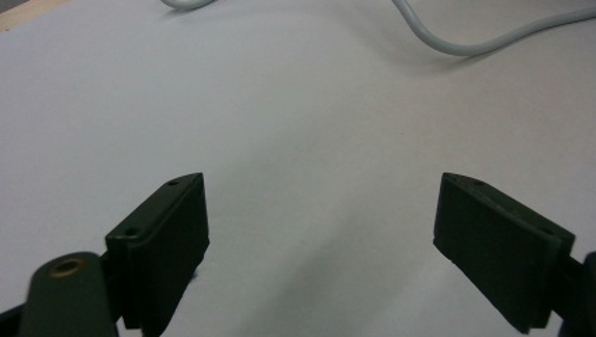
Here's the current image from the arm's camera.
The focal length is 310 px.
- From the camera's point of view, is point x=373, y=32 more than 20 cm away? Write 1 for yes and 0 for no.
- 1
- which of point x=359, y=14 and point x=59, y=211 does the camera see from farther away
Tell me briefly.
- The more distant is point x=359, y=14.
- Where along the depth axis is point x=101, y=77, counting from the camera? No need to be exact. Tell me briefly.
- Roughly 25 cm.
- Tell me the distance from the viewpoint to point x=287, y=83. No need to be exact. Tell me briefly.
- The camera is 23 cm from point x=287, y=83.
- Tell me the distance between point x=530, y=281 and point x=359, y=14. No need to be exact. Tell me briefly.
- Best guess: 25 cm.
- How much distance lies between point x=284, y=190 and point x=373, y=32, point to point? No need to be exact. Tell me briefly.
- Best guess: 16 cm.
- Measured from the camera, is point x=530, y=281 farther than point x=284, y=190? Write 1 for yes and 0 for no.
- 0
